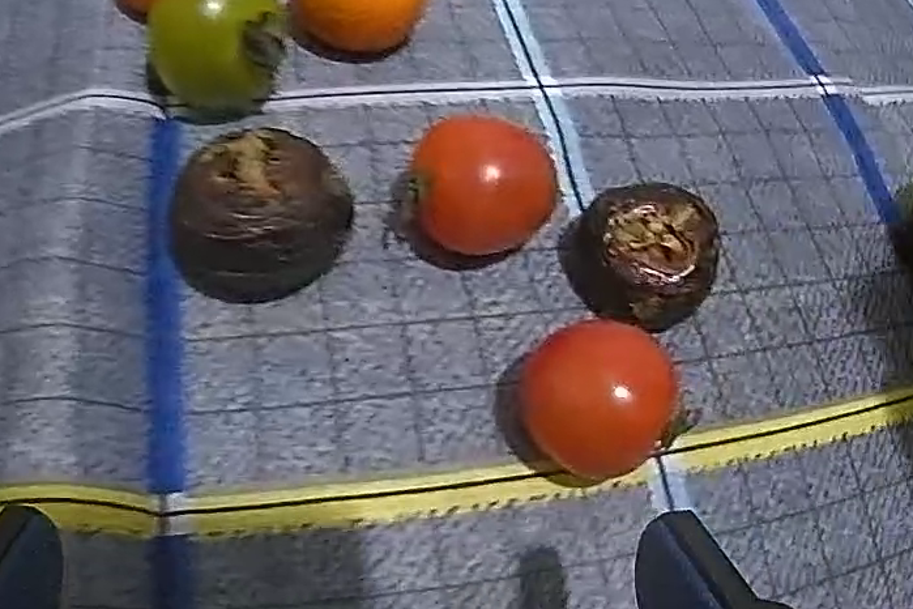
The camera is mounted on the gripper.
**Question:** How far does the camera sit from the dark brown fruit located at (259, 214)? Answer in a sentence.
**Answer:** I'd say 16.1 cm.

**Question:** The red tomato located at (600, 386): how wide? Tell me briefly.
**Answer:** Close to 3.1 cm.

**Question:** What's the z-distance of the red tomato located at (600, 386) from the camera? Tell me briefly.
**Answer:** 14.2 cm, roughly.

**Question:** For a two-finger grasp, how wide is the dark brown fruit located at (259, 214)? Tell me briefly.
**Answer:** Around 3.9 cm across.

